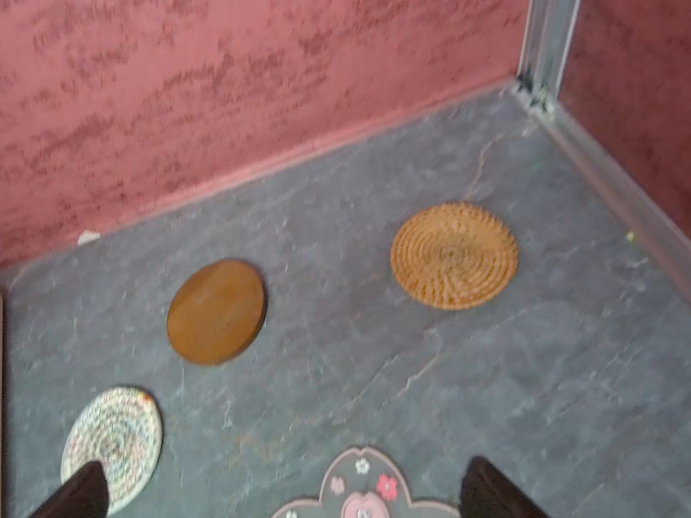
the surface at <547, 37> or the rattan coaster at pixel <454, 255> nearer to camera The rattan coaster at pixel <454, 255>.
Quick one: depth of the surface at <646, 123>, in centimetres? 42.3 centimetres.
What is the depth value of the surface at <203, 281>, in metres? 0.419 metres.
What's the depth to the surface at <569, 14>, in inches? 18.2 inches.
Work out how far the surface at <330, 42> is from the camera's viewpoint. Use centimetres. 43.4 centimetres.
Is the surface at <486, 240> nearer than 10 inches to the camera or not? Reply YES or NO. NO.
